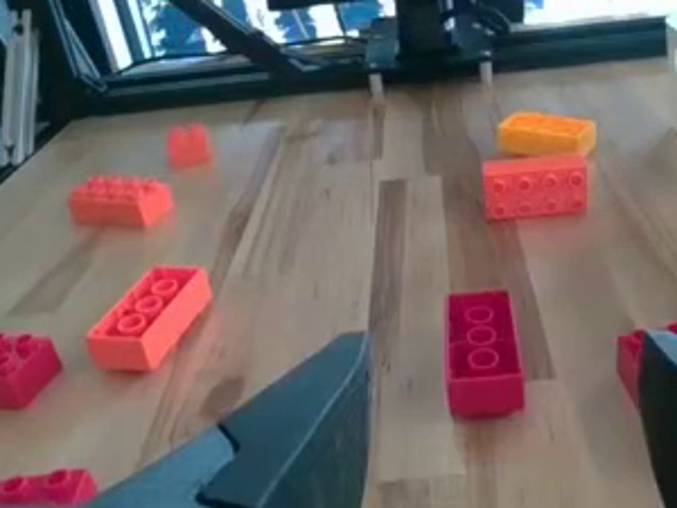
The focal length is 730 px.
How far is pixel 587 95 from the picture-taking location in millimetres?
604

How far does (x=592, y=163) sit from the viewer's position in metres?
0.49

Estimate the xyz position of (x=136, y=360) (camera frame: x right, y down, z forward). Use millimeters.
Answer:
(-96, 51, 371)

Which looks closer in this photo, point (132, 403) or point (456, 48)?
point (132, 403)

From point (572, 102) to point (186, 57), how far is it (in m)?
0.45

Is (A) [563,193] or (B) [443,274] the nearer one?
(B) [443,274]

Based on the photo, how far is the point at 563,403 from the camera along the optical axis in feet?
0.99

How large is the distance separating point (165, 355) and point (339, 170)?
0.22m

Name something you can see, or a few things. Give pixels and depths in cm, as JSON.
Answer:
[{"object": "red block", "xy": [484, 353], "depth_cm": 31.0}]

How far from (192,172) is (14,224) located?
130 mm

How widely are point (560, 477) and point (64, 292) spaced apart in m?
0.32

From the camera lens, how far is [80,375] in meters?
0.38

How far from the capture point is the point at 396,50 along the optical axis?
709mm

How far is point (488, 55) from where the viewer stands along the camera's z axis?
687 mm

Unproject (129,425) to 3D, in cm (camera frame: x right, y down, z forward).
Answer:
(-9.1, 7.6, 34.3)

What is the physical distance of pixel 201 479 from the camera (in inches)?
2.61

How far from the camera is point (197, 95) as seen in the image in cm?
74.5

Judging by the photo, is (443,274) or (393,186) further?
(393,186)
